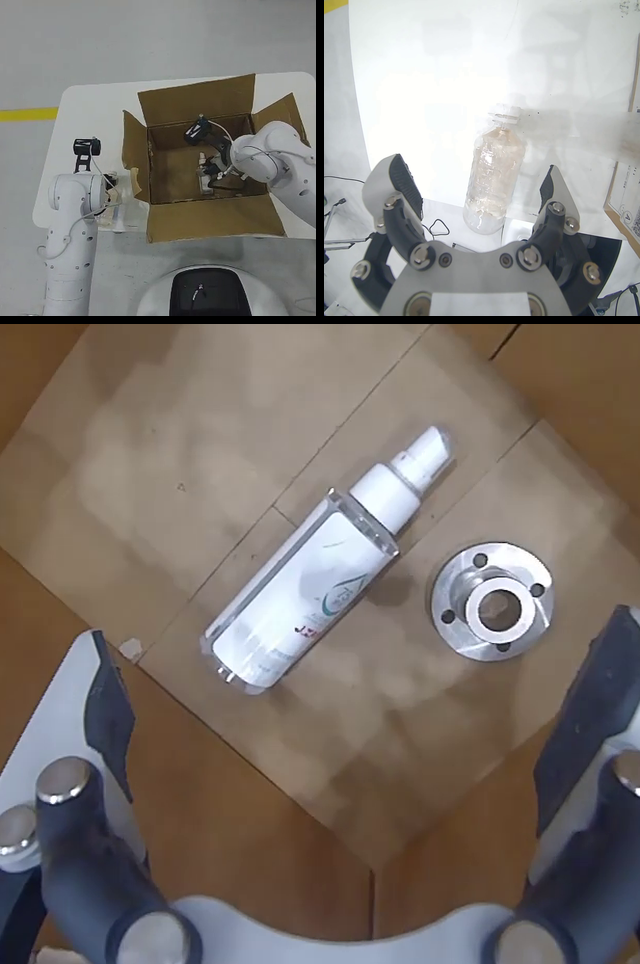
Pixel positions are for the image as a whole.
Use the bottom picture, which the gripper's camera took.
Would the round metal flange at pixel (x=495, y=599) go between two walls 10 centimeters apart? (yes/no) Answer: yes
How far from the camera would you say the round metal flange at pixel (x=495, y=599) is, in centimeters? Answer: Estimated at 22.7 centimeters.
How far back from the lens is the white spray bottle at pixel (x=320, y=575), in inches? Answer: I'd estimate 8.1 inches.
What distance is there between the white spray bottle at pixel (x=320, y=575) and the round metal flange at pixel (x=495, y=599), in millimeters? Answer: I'd say 82 millimeters.
